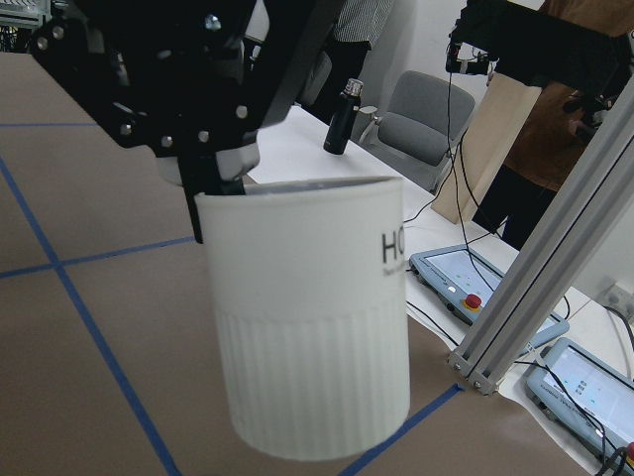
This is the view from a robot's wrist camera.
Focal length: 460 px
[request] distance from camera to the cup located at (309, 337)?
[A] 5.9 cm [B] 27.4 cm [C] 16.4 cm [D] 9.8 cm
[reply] C
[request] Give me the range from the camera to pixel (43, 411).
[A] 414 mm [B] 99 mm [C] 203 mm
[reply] A
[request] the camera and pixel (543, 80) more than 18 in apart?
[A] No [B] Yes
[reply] B
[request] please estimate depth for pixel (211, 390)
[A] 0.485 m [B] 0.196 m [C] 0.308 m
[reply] A
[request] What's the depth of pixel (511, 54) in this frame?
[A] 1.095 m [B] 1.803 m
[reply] A
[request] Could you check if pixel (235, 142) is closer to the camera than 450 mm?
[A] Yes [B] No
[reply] A
